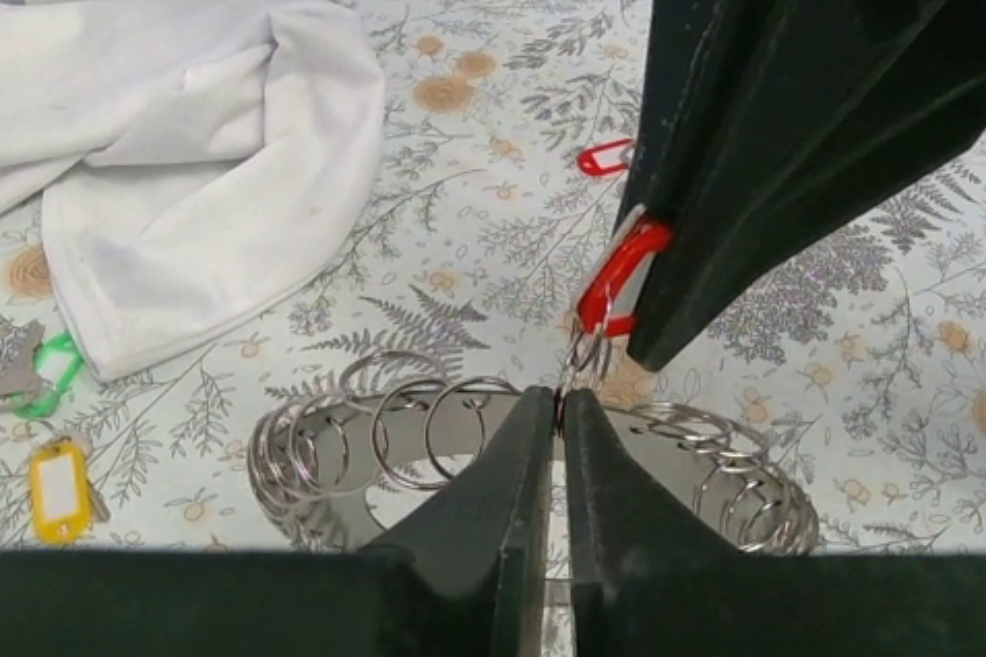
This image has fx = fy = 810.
Prompt: which way to nudge the arm for the yellow tag, left or right
A) right B) left
Response: B

Prompt: The white cloth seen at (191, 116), left or right of the fingertips, and how much?
A) right by 21.2 centimeters B) left by 21.2 centimeters
Response: B

Prompt: How far forward, along the gripper's axis, is the yellow tag from the tips of the jaws?
A) 6.2 centimeters B) 8.9 centimeters
Response: B

Prompt: If the end effector travels 60 centimeters straight along where it's pointed, does it stop short of the white cloth?
A) No B) Yes
Response: A

